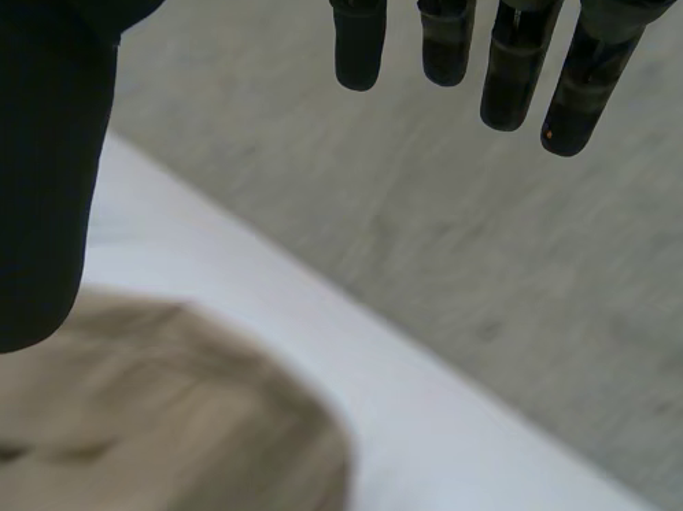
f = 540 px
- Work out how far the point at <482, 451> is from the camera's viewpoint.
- 54.0 centimeters
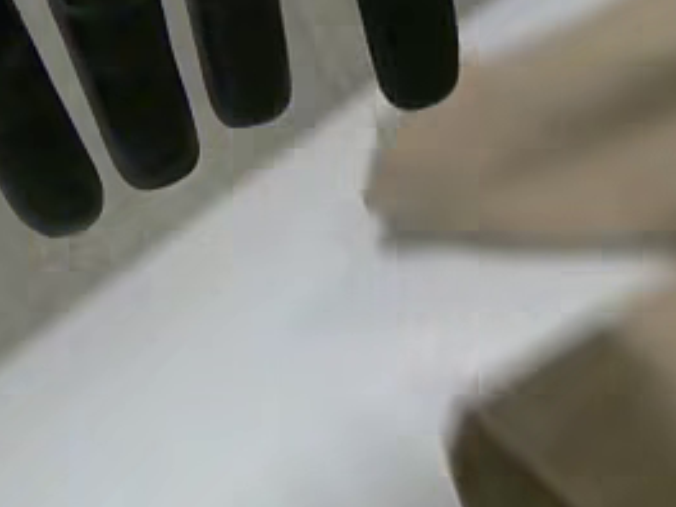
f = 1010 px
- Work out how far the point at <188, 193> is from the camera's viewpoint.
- 66.3 centimeters
